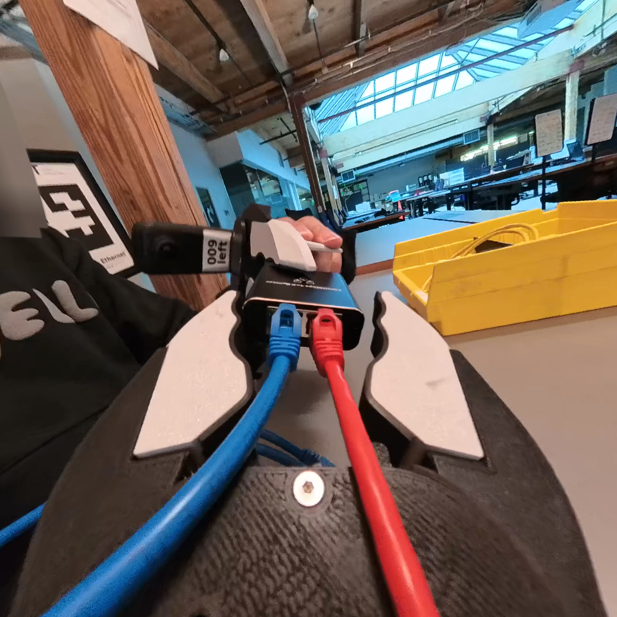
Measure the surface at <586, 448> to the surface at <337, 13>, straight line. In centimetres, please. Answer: 536.3 cm or so.
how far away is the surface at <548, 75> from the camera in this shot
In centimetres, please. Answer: It's roughly 490.4 cm from the lens.
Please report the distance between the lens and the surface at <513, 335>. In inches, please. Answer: 11.9 in or so.
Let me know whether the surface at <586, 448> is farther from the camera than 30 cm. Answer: No.
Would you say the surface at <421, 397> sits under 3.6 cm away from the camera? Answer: No.
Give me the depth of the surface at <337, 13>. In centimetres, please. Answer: The camera is 355.9 cm from the surface at <337, 13>.
